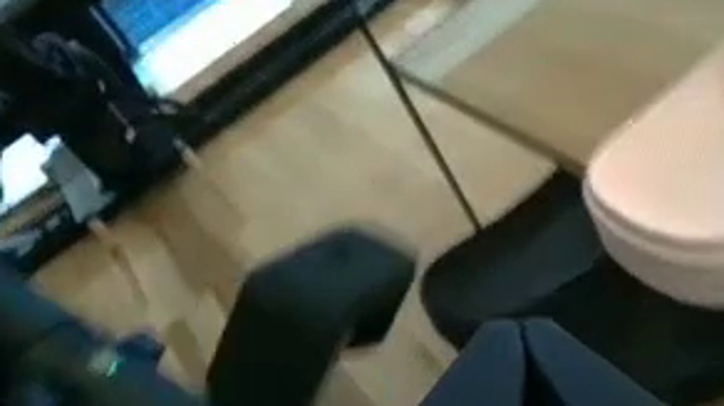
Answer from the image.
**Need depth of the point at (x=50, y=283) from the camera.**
0.761 m

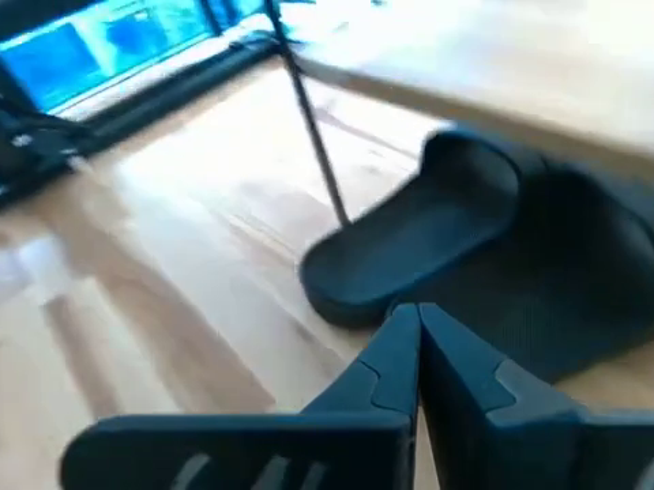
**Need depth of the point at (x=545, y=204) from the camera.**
0.267 m

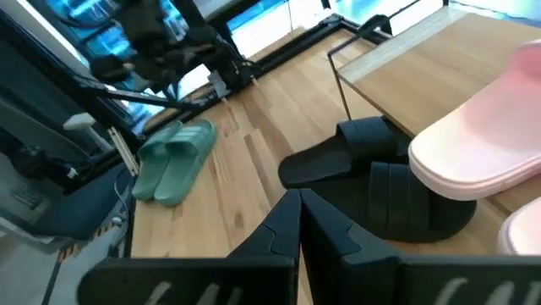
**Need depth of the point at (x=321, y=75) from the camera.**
0.702 m

